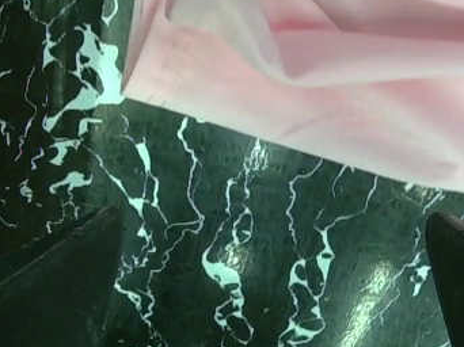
For the fingertips to be even with the pink cloth @ (463, 4), the arm must advance 11.9cm.
The lateral move that lines the hand up with the pink cloth @ (463, 4) is 8.1cm to the right.
